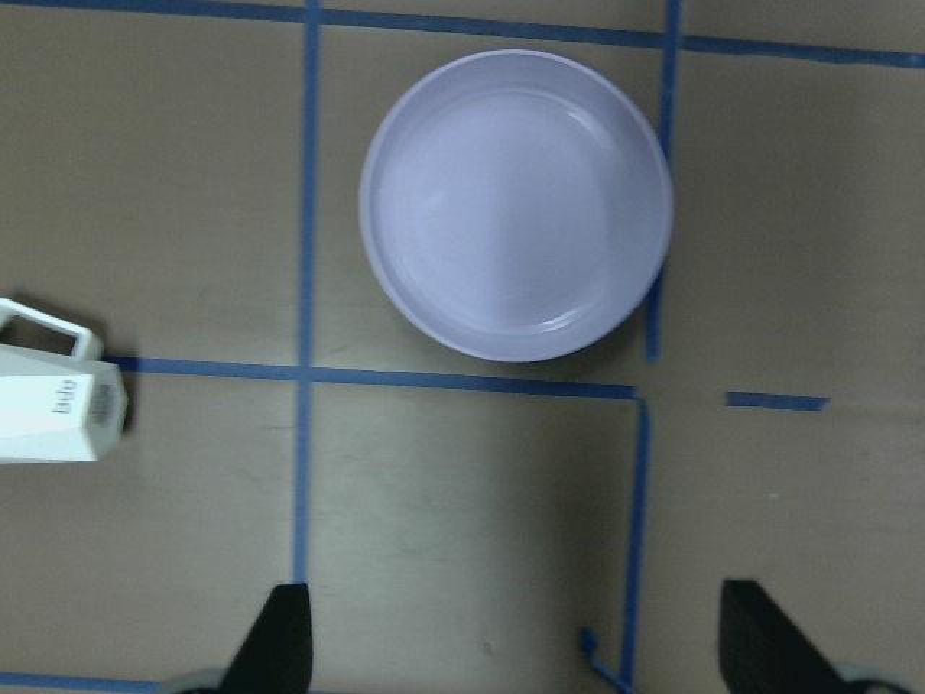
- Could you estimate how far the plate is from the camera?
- 0.453 meters, roughly.
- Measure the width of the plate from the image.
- Probably around 0.202 meters.
